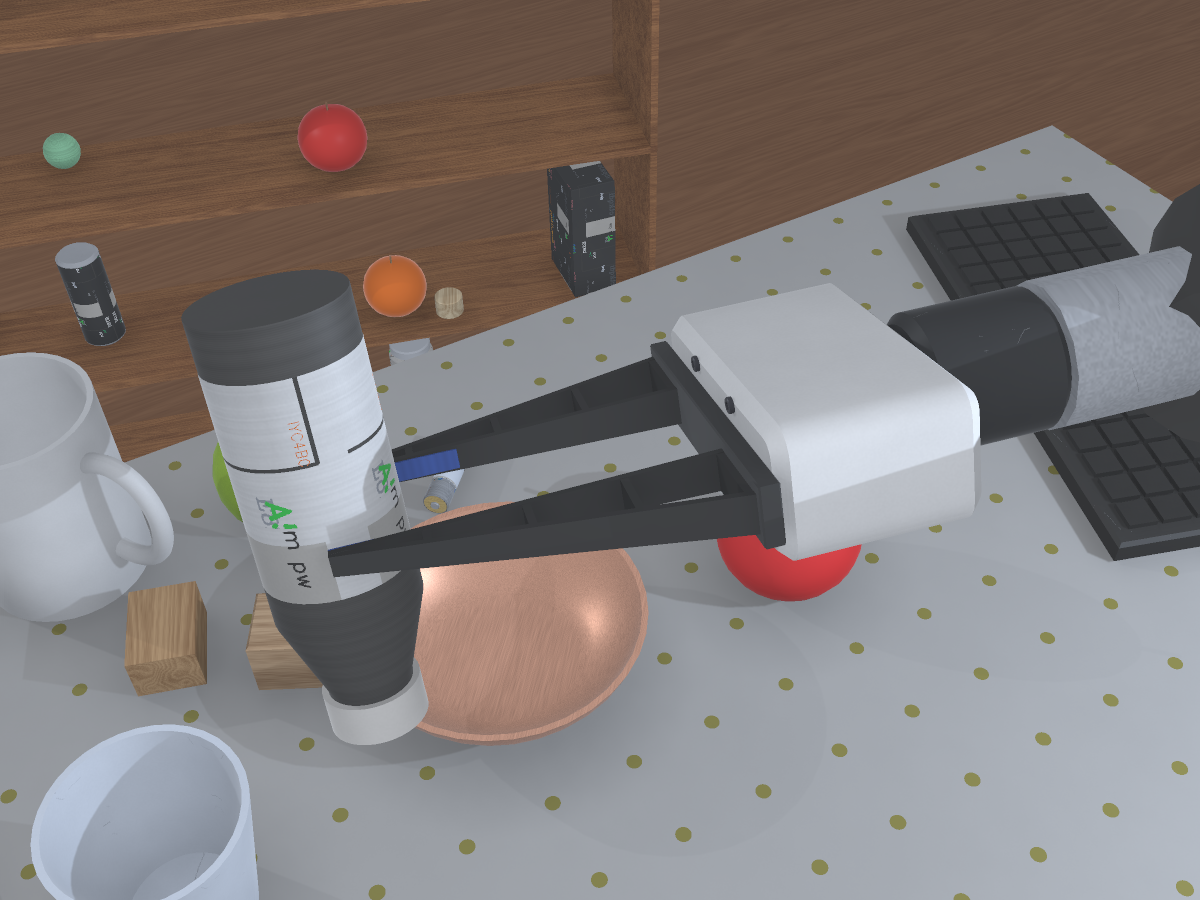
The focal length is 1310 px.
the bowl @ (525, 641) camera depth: 64 cm
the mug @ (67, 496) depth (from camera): 62 cm
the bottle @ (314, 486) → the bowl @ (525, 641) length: 31 cm
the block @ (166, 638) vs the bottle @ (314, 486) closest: the bottle
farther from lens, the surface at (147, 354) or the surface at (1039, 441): the surface at (147, 354)
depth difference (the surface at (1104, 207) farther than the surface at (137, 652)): 29 cm
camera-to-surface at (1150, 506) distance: 69 cm
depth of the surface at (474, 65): 273 cm
